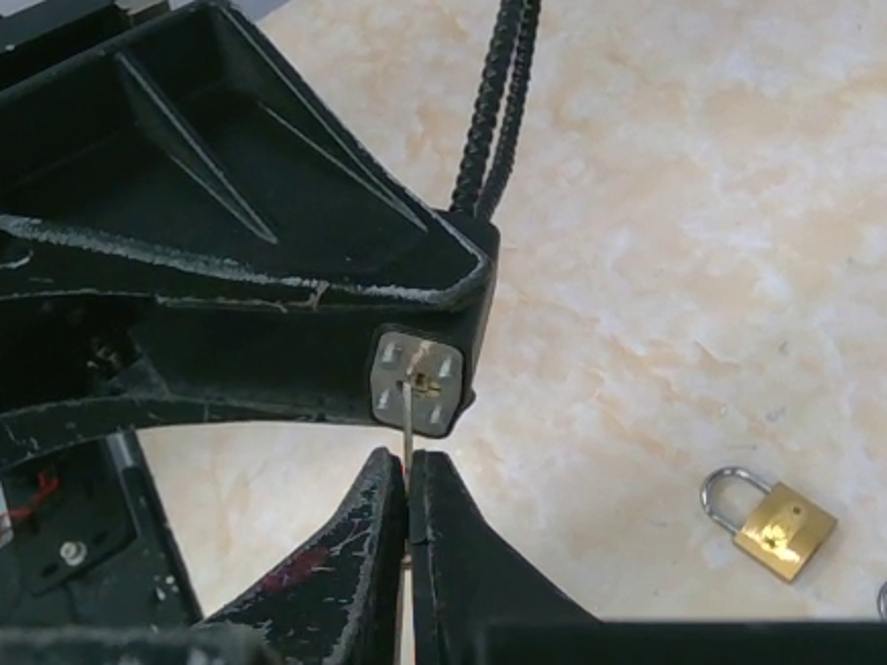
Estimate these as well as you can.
Prompt: what length is the brass padlock at (782, 535)
No need to be exact.
Response: Measured along its longest side, the brass padlock at (782, 535) is about 6 cm.

Prompt: I need the width of the brass padlock at (782, 535). No need to be exact.
Response: The estimated width of the brass padlock at (782, 535) is 4 cm.

